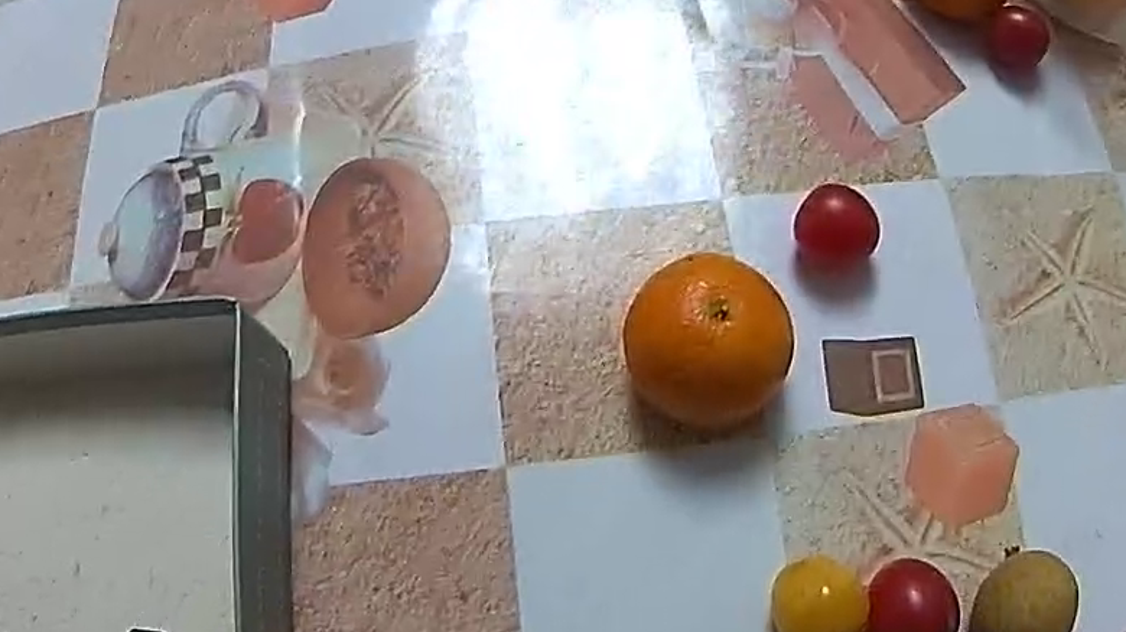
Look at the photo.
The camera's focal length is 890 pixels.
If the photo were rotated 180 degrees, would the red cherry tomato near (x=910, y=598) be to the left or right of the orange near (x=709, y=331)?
left
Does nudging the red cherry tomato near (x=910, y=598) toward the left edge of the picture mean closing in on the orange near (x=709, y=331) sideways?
yes
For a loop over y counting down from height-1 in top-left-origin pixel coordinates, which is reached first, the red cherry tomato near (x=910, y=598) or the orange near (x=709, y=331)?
the red cherry tomato
